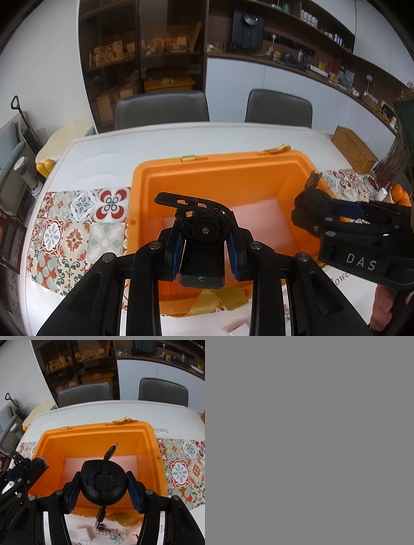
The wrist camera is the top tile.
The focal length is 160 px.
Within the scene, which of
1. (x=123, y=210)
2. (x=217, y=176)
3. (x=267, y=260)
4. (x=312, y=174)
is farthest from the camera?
(x=123, y=210)

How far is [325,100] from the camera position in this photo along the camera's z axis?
102.3 cm

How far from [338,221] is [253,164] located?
0.573 ft

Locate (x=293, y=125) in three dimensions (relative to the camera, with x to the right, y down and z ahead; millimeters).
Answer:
(434, -246, 666)

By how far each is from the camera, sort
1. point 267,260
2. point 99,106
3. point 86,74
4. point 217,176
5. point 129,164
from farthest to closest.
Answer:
point 99,106 > point 86,74 > point 129,164 > point 217,176 > point 267,260

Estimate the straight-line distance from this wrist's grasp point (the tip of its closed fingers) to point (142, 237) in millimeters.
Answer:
75

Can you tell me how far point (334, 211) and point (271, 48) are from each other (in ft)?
5.114

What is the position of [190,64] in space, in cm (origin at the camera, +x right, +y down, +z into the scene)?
(-13.2, -97.1, 113.5)

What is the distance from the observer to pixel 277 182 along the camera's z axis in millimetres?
294

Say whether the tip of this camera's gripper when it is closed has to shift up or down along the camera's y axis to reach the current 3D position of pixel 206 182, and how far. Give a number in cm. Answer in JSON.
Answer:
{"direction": "up", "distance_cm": 2.5}

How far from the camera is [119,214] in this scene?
31.2cm

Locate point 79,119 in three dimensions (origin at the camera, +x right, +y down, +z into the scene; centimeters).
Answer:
(-125.8, -56.2, 114.9)

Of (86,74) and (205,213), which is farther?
(86,74)

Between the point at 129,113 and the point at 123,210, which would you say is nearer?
the point at 123,210

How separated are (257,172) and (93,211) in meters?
0.370

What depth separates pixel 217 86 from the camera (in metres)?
0.890

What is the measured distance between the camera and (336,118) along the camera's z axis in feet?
3.874

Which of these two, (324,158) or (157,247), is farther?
(324,158)

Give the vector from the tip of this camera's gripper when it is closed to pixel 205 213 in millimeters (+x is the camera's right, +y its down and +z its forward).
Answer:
(1, -13, -37)

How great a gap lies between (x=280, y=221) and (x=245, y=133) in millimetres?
361

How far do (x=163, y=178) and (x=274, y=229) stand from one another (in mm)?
239

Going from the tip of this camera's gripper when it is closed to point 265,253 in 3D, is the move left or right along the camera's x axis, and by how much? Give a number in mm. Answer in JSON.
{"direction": "right", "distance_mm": 31}

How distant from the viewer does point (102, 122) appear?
3.390 ft

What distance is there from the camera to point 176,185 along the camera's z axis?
0.788ft

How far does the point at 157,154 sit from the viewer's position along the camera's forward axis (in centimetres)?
45.4

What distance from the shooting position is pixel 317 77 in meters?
0.892

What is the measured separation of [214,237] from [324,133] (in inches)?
35.86
